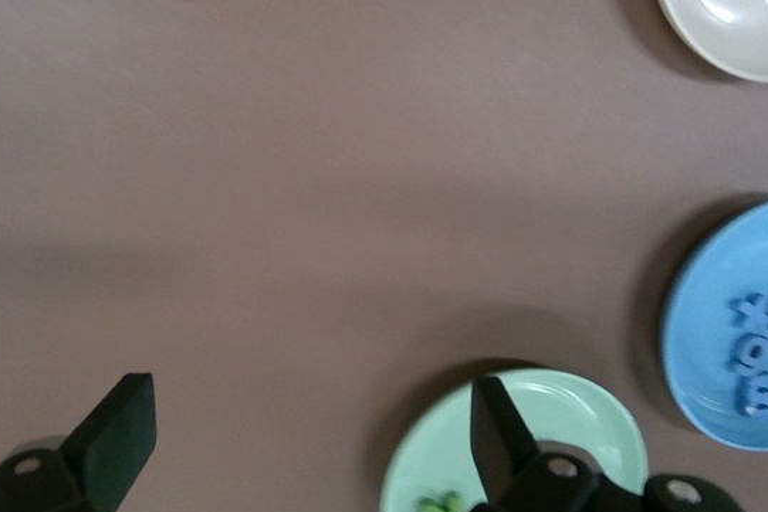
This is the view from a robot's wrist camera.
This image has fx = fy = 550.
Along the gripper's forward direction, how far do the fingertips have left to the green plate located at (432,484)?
23 cm
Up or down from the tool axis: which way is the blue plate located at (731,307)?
down
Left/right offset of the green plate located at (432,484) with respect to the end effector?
right 7 cm
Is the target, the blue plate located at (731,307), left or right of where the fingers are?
right
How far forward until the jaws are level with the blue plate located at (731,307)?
25 cm
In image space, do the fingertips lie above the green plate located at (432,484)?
yes
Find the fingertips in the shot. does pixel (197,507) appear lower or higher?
lower
